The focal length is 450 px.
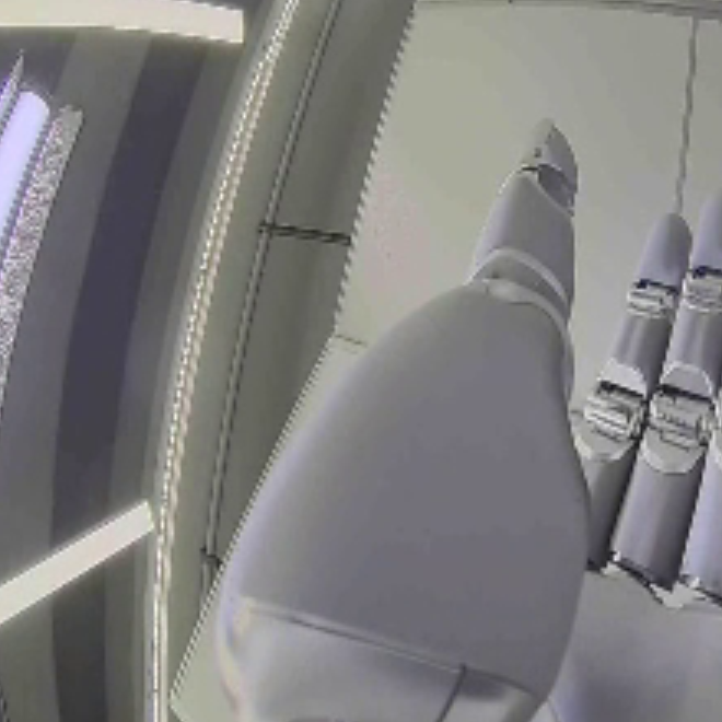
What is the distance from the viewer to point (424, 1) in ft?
4.456

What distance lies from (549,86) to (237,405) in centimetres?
184.0

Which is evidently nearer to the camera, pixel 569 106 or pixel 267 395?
pixel 569 106

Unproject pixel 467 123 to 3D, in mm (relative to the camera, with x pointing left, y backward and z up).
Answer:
(-296, -1225, 571)

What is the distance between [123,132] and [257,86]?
732mm

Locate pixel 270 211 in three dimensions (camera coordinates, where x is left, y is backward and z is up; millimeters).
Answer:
(486, -2291, 600)

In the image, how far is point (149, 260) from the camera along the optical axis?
7.223ft

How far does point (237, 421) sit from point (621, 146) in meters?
1.947

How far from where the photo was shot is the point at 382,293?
1.414 meters

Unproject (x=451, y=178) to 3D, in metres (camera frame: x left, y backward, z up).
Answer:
(-0.253, -1.253, 0.433)

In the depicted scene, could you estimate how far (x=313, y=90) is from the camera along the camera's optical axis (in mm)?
2293

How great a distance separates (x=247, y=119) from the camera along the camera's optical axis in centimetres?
189.1

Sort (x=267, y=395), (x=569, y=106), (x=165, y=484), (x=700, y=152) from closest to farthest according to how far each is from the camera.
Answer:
(x=700, y=152) < (x=569, y=106) < (x=165, y=484) < (x=267, y=395)

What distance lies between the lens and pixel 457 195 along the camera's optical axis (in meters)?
1.237

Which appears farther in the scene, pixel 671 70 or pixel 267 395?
pixel 267 395

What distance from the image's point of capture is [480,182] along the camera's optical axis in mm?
1183

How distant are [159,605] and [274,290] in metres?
1.304

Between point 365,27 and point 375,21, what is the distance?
0.068 metres

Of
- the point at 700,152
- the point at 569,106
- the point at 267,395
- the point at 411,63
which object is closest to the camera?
the point at 700,152

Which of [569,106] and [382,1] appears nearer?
[569,106]

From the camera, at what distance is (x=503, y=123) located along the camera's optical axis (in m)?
1.141

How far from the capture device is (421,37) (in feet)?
4.479

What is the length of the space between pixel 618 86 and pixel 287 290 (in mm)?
1705
